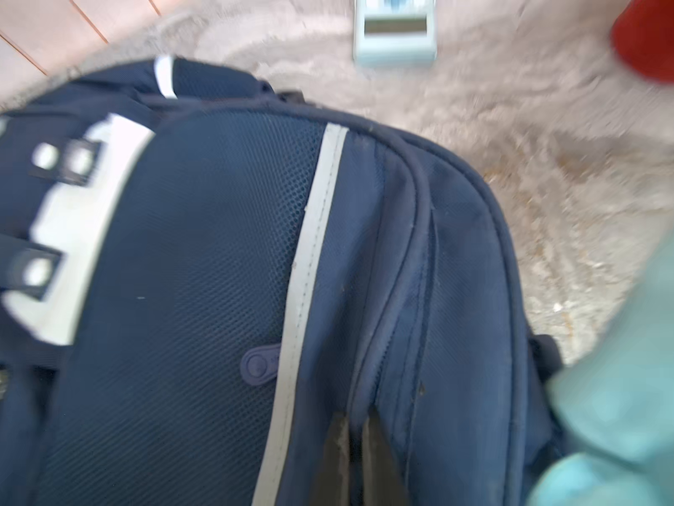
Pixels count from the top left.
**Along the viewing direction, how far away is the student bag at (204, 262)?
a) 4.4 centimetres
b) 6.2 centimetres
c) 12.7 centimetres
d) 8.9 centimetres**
c

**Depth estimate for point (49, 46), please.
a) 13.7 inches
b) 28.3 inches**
a

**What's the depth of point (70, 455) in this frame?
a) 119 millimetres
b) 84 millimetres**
a

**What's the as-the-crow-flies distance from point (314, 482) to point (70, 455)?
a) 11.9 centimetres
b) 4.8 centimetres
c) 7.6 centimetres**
a

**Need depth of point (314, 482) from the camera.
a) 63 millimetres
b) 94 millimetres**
a

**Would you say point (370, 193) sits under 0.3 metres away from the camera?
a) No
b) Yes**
b

